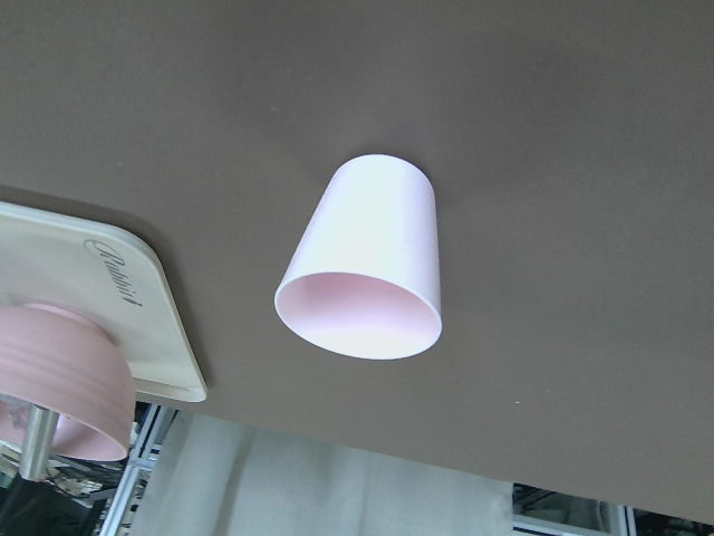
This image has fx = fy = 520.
Question: Taking depth into account, what's the distance between the point at (512,382) and the point at (143,146), in inches? Roughly is fine.
Answer: Roughly 14 in.

Question: Work out how far the point at (76,374) is from the camera's viewpoint. (in inches) Roughly is fine.
Answer: 15 in or so.

Question: Estimate how far from the lens the point at (465,296) is. (in inches) Roughly is fine.
Answer: Around 13 in.

Question: How much distance separates the camera from the point at (526,336), in inches? Roughly is fine.
Answer: I'd say 15 in.

